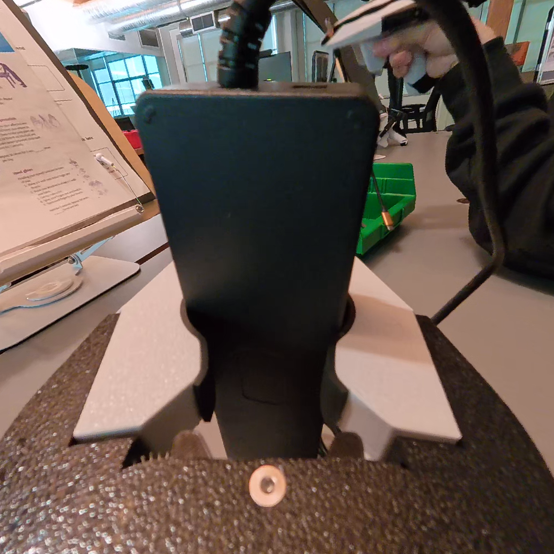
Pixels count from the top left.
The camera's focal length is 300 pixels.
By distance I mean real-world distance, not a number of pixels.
### How long would a straight line from the spot at (547,395) to the spot at (436,85) be?
0.382 metres.

### What is the depth value of the spot at (223,197)?
0.062 metres.

### Depth to the spot at (482,325), please.
0.306 metres.

### How far does the camera sit from the spot at (70,257)?
0.495 metres.

### I want the one farther from the camera, the spot at (456,429) or the spot at (436,85).
The spot at (436,85).

